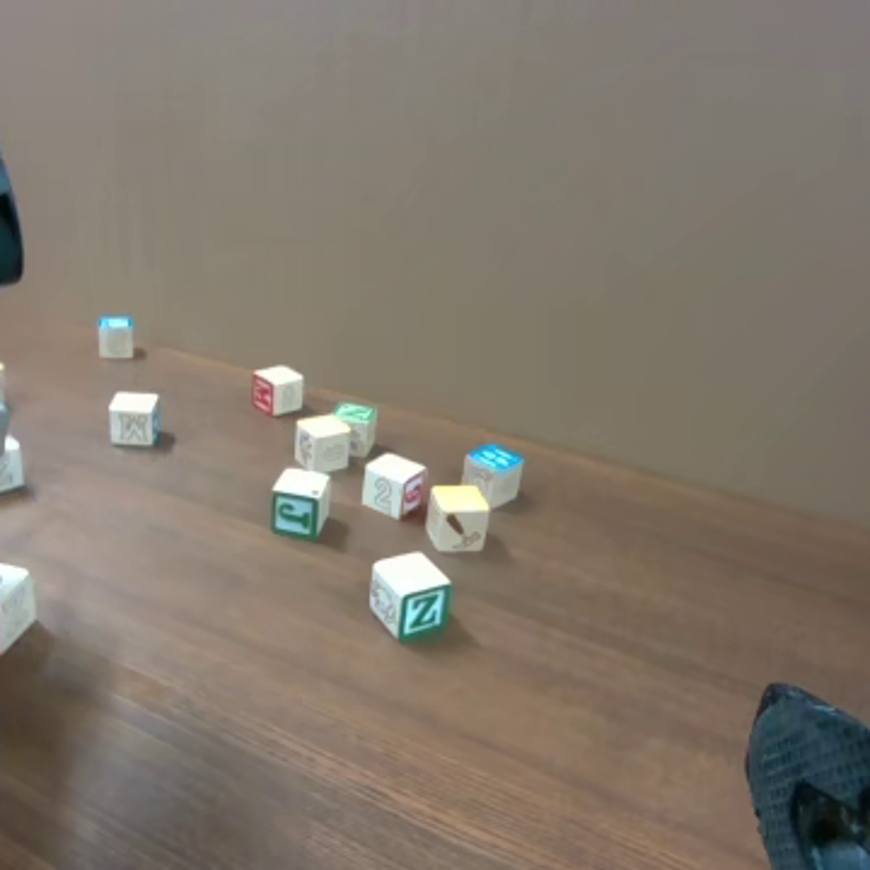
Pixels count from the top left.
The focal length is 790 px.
Relative to the gripper, is the letter-A cube seen at <300, 491> on the right or the left in this photo? Answer in JSON. Answer: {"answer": "left"}
What lateral direction in this image must the pale wooden cube seen at <457, 503> travel to become aligned with the gripper? Answer in JSON. Answer: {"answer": "left"}
Is advancing the gripper 79 cm enough to take its fingertips past the letter-A cube seen at <300, 491>? Answer in JSON. Answer: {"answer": true}
